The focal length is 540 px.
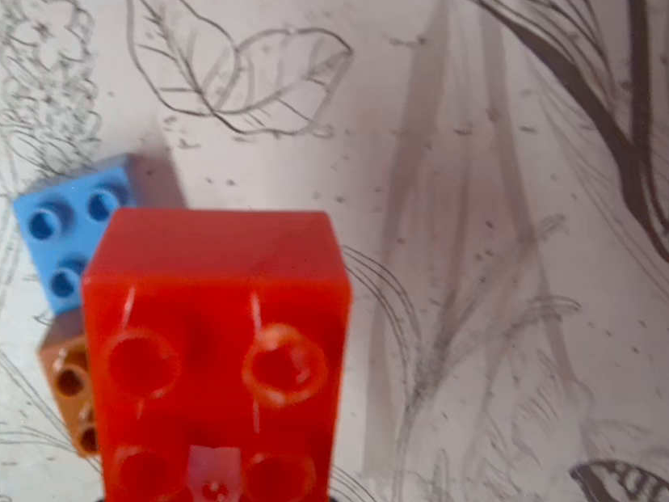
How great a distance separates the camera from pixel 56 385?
0.407 ft

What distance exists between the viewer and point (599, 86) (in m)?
0.183

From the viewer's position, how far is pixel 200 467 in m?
0.071

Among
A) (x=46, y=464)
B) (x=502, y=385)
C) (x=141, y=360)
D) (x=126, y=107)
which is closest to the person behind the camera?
(x=141, y=360)

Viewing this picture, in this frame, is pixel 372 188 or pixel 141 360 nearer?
pixel 141 360

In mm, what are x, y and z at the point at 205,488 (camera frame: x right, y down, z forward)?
(-18, 29, 72)

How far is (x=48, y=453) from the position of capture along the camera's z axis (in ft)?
0.567

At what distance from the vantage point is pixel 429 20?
0.536 ft

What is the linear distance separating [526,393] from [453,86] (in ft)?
0.342

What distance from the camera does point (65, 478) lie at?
0.177 meters

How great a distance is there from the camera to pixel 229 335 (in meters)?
0.064

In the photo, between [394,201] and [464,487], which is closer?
[394,201]

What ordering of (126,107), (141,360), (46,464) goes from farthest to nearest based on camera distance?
(46,464) > (126,107) > (141,360)

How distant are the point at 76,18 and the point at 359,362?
134 millimetres

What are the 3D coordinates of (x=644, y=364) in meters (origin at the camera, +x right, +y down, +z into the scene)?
(0.103, 0.036, 0.220)

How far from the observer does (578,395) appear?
217 millimetres

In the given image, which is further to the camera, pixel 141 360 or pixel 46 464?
pixel 46 464

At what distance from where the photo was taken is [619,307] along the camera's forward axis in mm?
210

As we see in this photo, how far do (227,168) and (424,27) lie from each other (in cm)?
6.8

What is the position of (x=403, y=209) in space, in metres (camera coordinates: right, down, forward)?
(0.020, -0.013, 0.179)

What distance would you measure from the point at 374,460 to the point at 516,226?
0.293 feet
